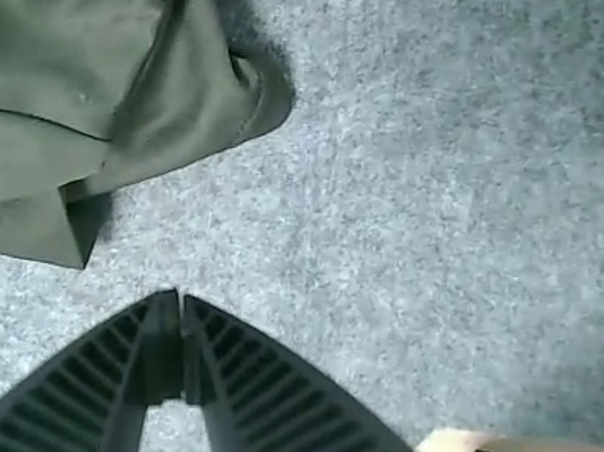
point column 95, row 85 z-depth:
20 centimeters
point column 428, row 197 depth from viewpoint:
24 centimeters
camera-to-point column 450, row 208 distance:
24 centimeters
